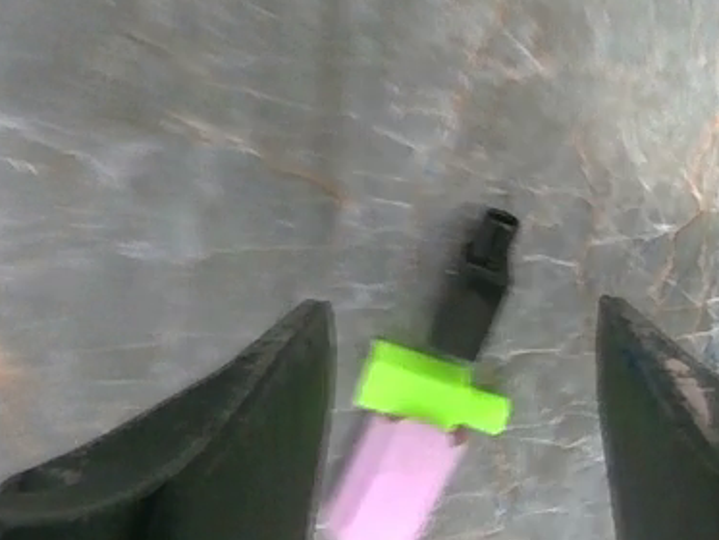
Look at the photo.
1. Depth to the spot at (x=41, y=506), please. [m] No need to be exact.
~0.07 meters
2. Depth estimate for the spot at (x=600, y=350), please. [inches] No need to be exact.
~5 inches
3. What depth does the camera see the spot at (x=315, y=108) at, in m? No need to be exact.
~0.18 meters
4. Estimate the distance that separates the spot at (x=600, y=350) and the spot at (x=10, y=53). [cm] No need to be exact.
~14 centimeters
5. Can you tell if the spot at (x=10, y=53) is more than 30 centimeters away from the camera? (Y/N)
N
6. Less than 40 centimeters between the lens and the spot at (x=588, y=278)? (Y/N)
Y
